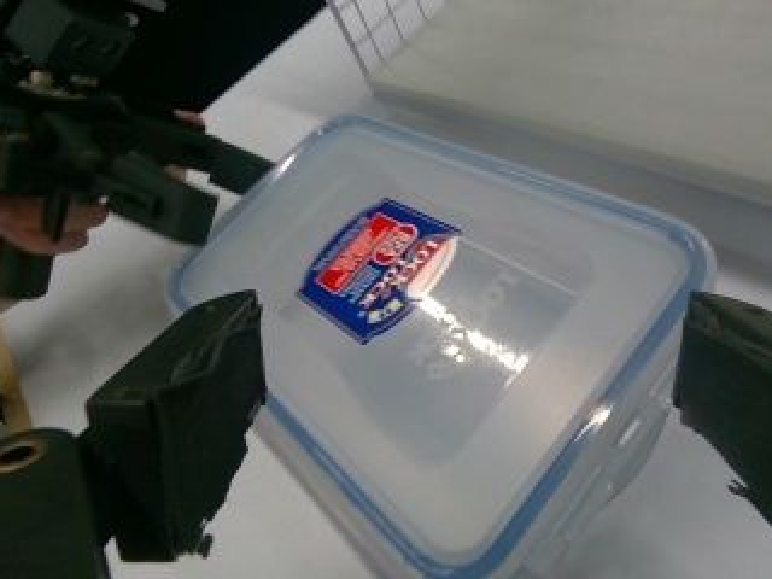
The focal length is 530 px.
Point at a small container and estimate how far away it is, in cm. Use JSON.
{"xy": [471, 288], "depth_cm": 16.8}
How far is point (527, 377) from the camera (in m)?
0.14
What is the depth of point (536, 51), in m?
0.32
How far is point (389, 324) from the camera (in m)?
0.17
